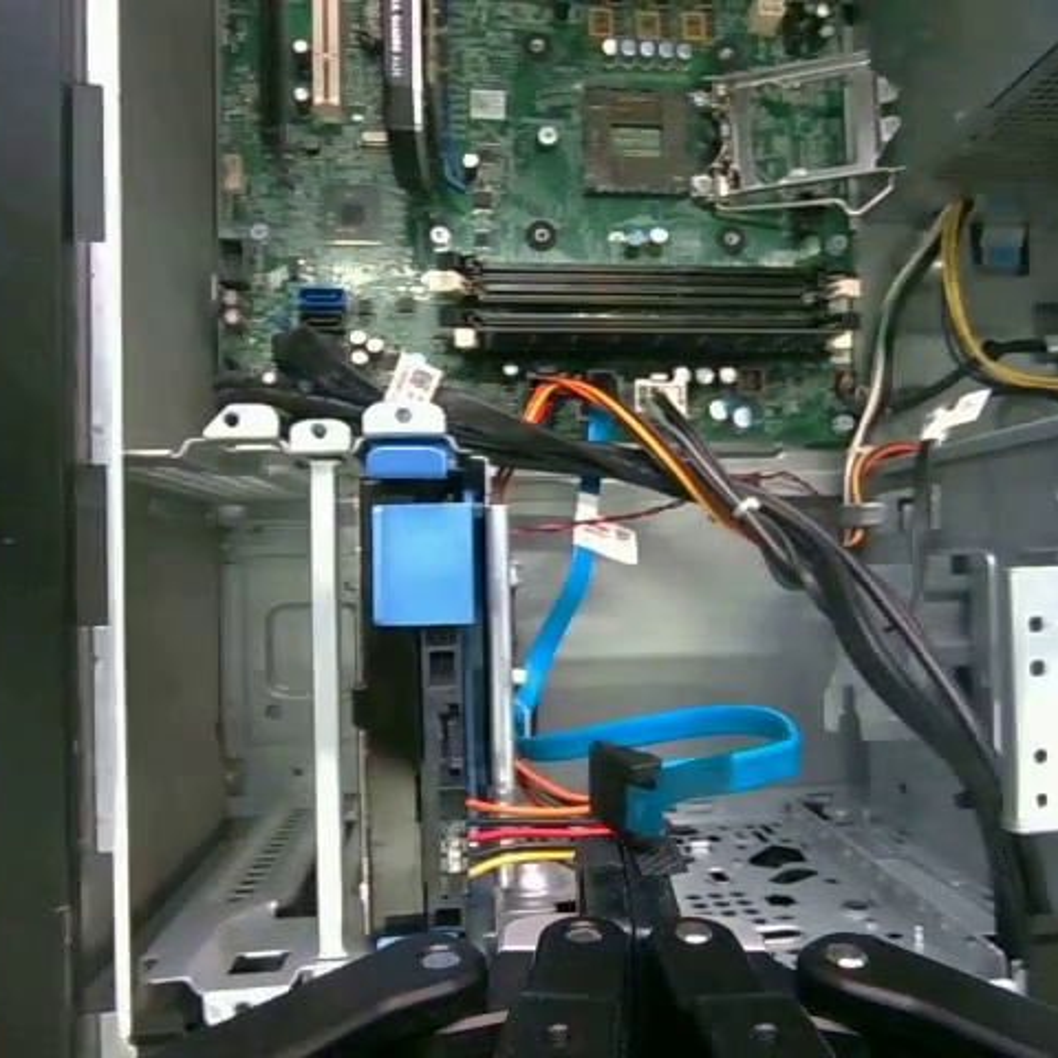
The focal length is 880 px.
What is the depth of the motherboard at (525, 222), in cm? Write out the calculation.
True size ≈ 24.4 cm
Opposite edges: (221, 222), (849, 222)
Size in the image = 849 − 221 = 628 px
Depth = focal length × true size / size in the image = 880 × 24.4 / 628 = 34.2 cm
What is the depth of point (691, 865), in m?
0.302
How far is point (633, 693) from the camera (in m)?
0.355
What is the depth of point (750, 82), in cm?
34.4
